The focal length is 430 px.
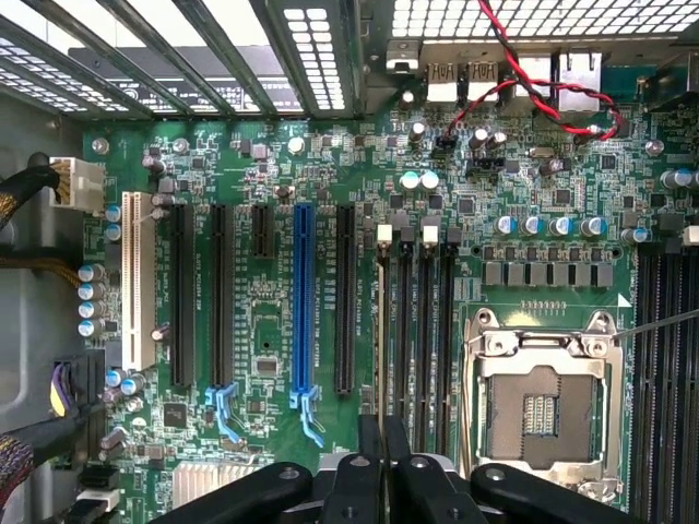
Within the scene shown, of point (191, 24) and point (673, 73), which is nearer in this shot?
point (191, 24)

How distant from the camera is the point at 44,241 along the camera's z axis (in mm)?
204

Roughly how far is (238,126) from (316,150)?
0.041 meters

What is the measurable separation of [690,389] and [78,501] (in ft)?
1.017

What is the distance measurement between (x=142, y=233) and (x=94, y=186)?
3.5cm

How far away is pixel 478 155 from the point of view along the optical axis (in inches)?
8.20

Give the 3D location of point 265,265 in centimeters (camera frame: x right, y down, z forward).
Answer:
(-4.2, -0.1, 21.7)

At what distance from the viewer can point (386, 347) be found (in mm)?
213

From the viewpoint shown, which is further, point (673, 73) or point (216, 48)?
point (673, 73)

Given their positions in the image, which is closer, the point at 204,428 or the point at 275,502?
the point at 275,502

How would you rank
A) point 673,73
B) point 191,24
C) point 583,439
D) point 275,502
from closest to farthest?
point 275,502
point 191,24
point 673,73
point 583,439

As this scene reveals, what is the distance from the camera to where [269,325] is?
21.8cm

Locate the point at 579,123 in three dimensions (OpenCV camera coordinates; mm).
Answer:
(108, -67, 200)

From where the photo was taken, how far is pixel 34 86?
175 millimetres

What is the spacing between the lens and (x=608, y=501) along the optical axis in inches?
8.14

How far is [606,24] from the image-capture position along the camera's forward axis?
0.160 meters

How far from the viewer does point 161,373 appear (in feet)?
0.727

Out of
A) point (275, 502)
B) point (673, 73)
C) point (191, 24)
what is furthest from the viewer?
point (673, 73)

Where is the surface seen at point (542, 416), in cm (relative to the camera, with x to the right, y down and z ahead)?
(9.5, 7.3, 21.0)

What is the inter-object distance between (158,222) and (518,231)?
0.589ft

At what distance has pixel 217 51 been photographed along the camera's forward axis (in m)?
0.144

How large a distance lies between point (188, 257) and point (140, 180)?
0.047 metres

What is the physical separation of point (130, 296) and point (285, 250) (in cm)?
7.8
